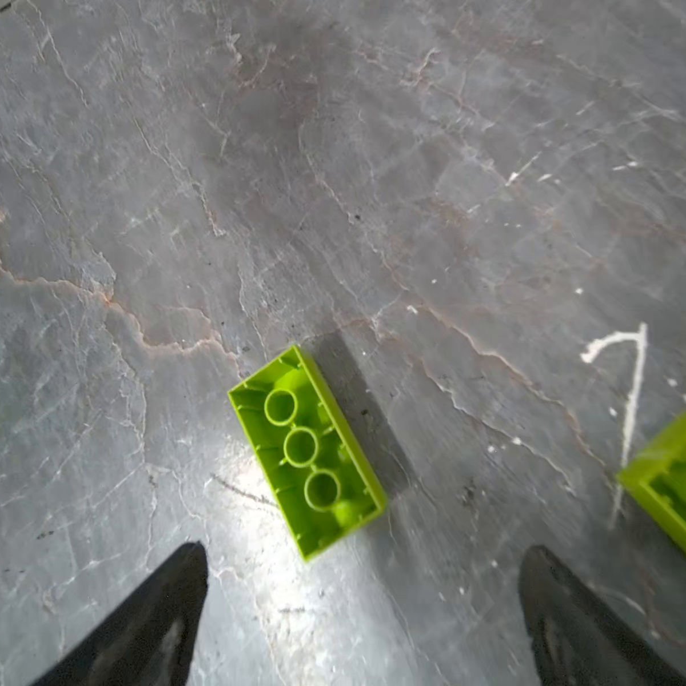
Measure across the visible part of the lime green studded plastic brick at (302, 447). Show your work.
True span ≈ 6.4 cm
Edges: (261, 369), (348, 533)
Apparent span = sqrt((348 - 261)^2 + (533 - 369)^2) = 186 px
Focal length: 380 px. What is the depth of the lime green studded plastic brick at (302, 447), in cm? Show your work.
Distance = focal length * true span / apparent span = 380 * 6.4 / 186 = 13.1 cm
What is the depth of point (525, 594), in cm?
9.2
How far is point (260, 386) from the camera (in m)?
0.151
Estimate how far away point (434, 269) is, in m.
0.163
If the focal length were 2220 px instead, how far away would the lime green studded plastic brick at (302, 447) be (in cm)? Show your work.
Distance = focal length * true span / apparent span = 2220 * 6.4 / 186 = 76.4 cm
